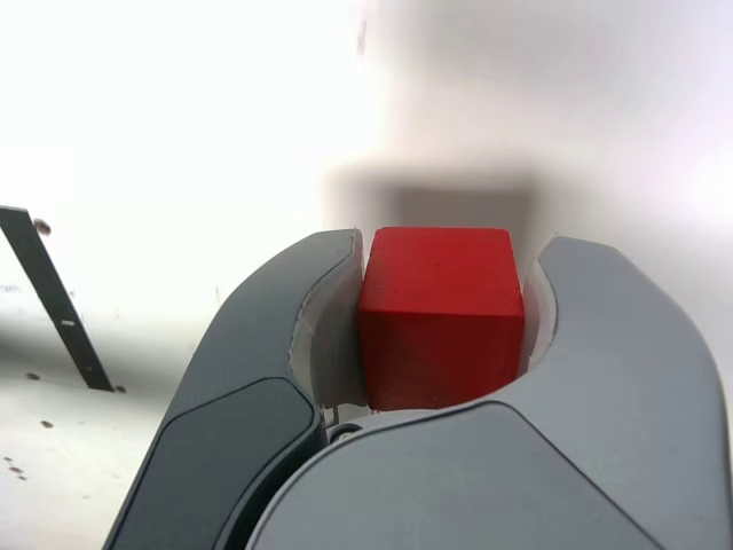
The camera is 169 mm above the work surface.
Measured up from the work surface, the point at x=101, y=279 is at 0 mm.
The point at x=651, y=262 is 0 mm above the work surface.
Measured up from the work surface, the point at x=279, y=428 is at 133 mm.
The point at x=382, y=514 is 146 mm above the work surface.
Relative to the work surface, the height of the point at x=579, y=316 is 111 mm.
